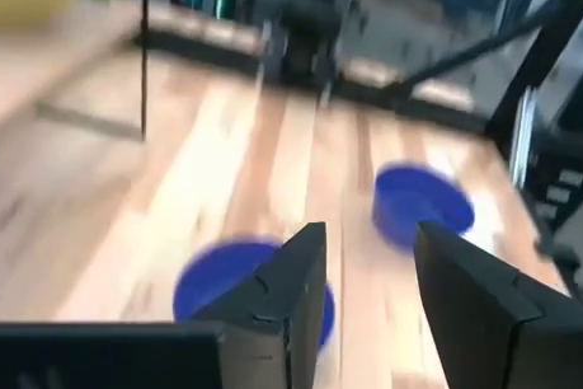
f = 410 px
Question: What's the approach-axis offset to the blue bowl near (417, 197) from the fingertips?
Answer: 396 millimeters

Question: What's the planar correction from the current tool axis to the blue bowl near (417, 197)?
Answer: 93 millimeters right, 160 millimeters down

